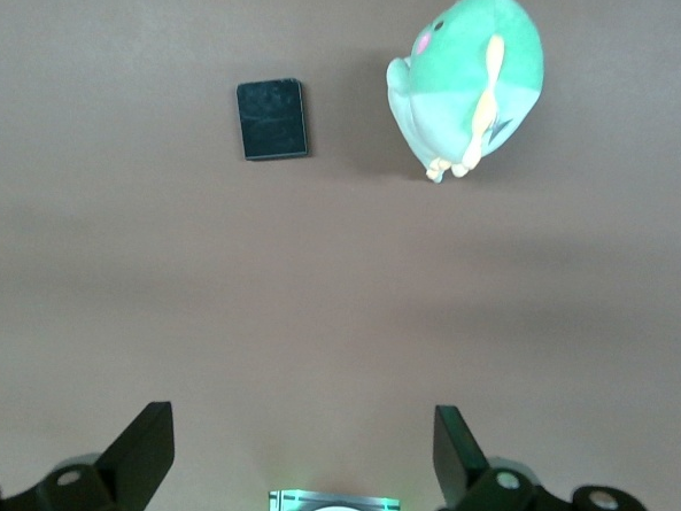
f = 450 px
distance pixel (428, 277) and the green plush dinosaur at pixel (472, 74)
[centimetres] 28.2 centimetres
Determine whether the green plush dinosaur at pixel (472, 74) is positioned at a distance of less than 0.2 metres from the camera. no
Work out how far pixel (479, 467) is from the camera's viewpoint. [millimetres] 114 millimetres
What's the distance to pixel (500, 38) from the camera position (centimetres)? 31.1 centimetres
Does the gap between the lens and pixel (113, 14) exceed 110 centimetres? no
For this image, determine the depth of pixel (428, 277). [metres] 0.552 metres
